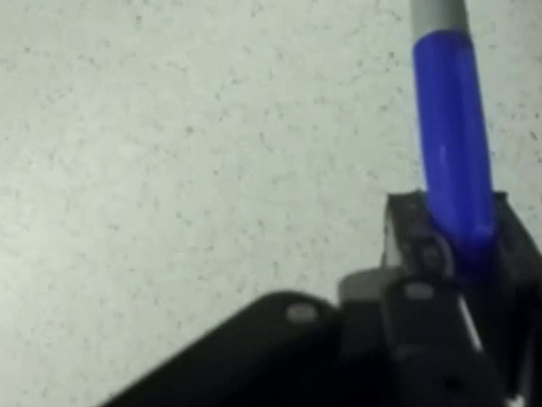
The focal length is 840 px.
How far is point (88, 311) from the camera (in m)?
0.322
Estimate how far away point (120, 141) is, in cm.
30.7
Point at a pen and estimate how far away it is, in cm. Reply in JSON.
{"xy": [447, 84], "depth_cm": 15.8}
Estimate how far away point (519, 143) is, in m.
0.250
